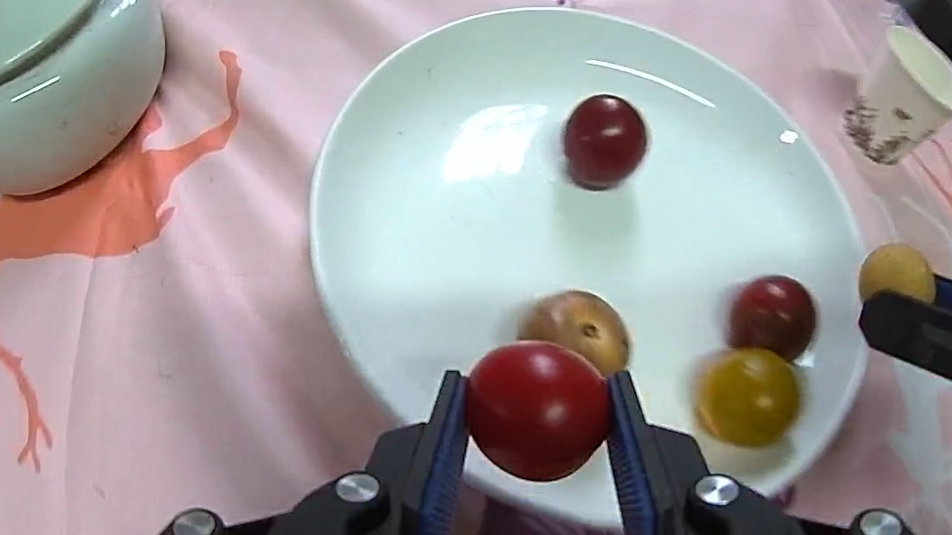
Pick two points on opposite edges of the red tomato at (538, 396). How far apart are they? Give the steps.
True span ≈ 3.0 cm
Opposite edges: (538, 341), (538, 480)
Apparent span = 480 - 341 = 139 px
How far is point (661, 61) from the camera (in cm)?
29.4
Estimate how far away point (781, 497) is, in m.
0.21
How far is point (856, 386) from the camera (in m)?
0.20
